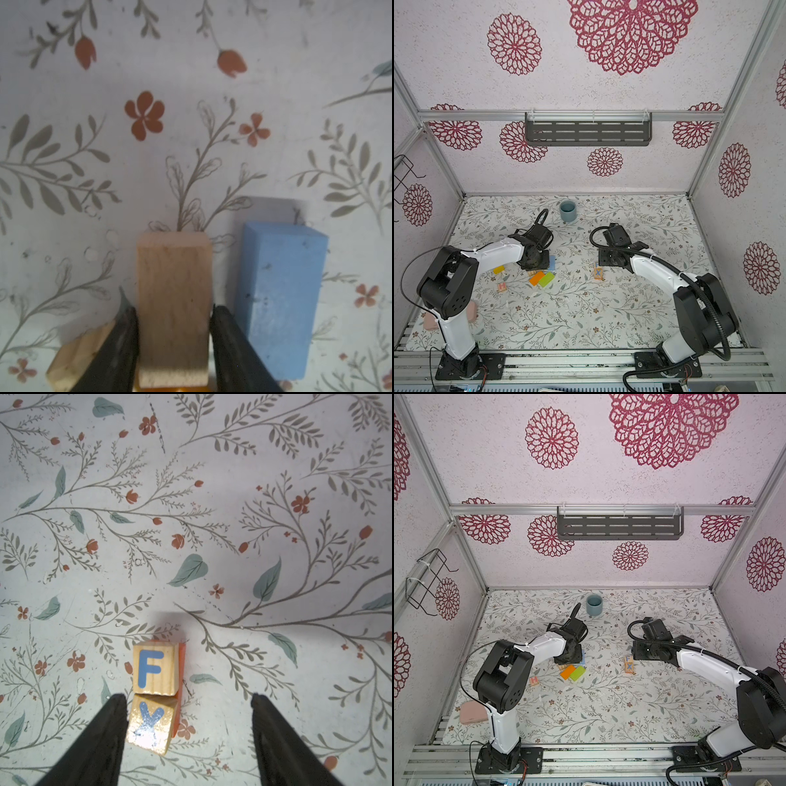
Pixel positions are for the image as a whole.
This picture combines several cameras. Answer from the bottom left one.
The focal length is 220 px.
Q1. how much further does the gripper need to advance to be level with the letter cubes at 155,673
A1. In the pointing direction, the distance still to close between the jaws and the letter cubes at 155,673 is 46 millimetres.

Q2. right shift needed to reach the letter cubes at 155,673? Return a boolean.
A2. False

